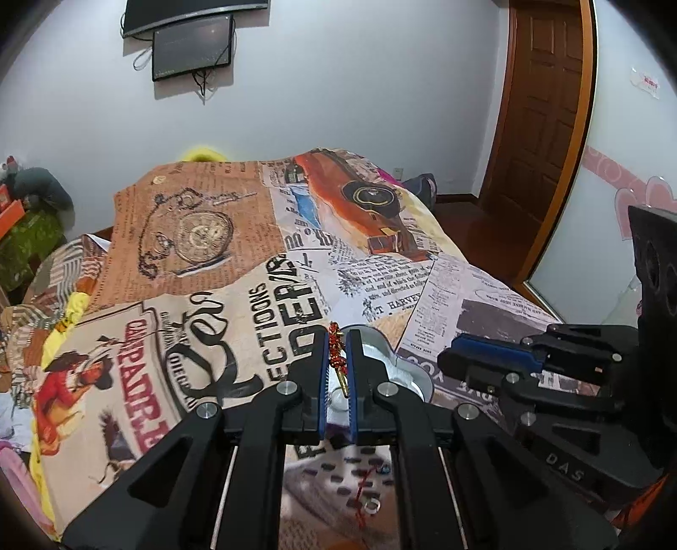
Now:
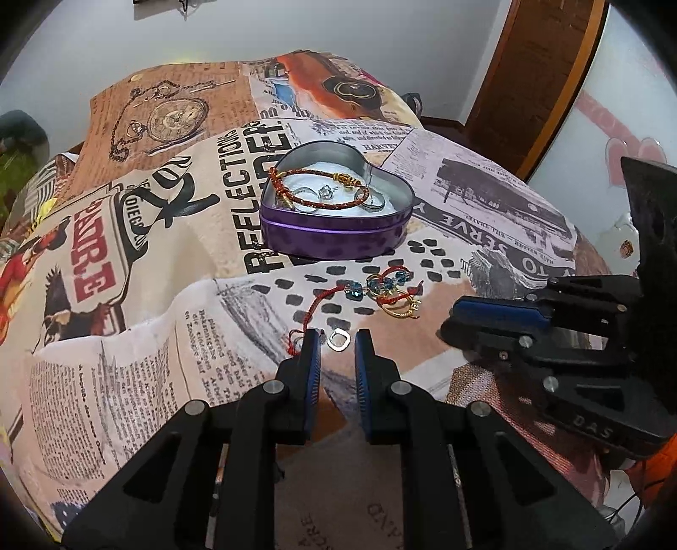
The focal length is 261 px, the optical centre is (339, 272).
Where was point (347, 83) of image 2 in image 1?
[366, 189]
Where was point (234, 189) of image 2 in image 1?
[274, 369]
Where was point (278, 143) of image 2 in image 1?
[309, 311]
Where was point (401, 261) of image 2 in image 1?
hidden
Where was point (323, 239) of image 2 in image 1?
hidden
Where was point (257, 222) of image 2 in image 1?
hidden
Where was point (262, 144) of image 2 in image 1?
[295, 314]
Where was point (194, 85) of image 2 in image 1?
[217, 196]
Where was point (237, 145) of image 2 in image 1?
[271, 314]
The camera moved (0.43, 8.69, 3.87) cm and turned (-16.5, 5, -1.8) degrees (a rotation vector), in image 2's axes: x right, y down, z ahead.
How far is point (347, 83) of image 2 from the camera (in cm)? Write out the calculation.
Match in image 1: (366, 189)
Lens distortion: too large to triangulate
Depth by eye ≈ 54.2 cm
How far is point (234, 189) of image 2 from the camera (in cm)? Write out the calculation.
Match in image 1: (274, 369)
Lens distortion: too large to triangulate
Depth by eye ≈ 18.9 cm
